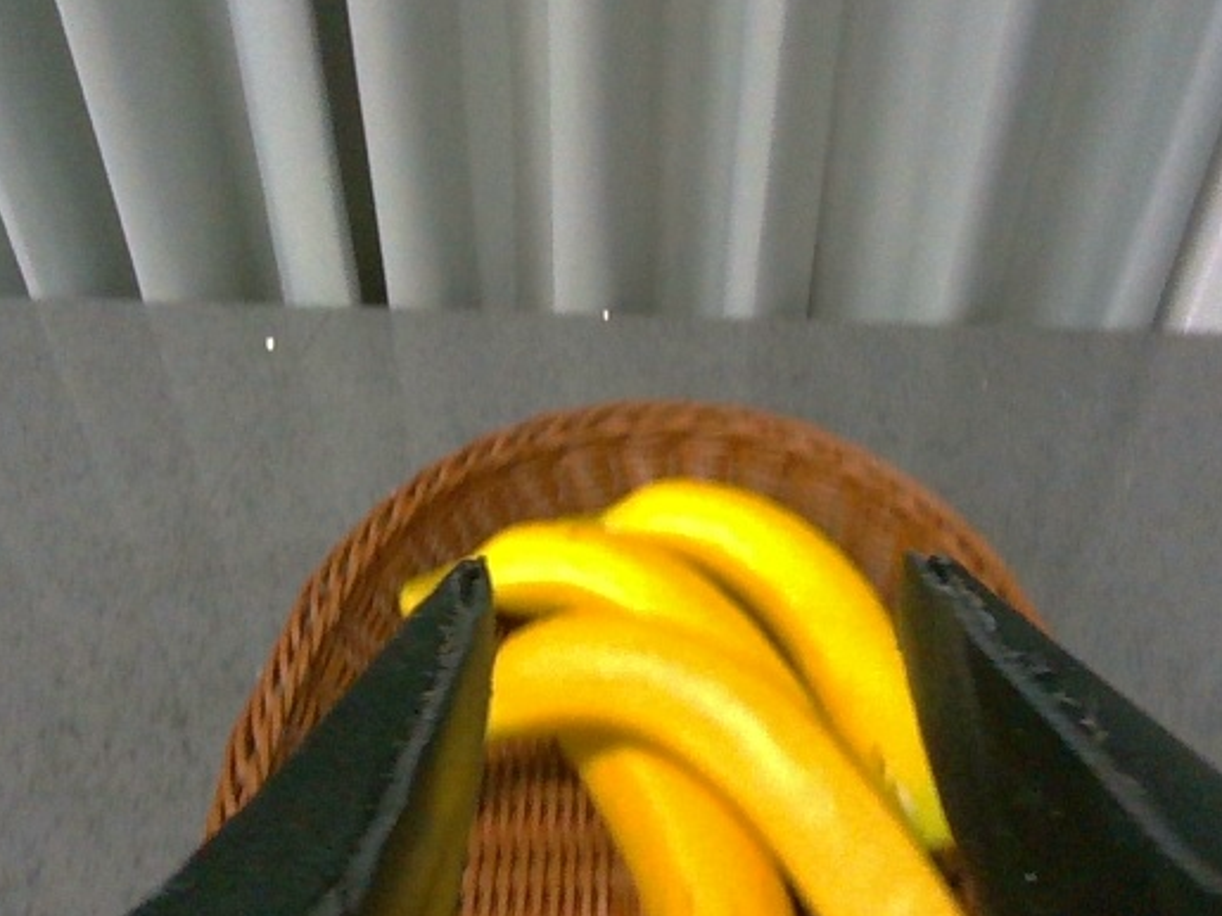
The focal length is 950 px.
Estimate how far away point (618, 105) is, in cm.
56.9
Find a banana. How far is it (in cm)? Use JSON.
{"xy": [615, 675], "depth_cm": 28.0}
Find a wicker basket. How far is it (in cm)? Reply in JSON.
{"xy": [546, 864], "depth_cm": 30.5}
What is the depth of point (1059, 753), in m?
0.070
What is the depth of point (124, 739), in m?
0.355
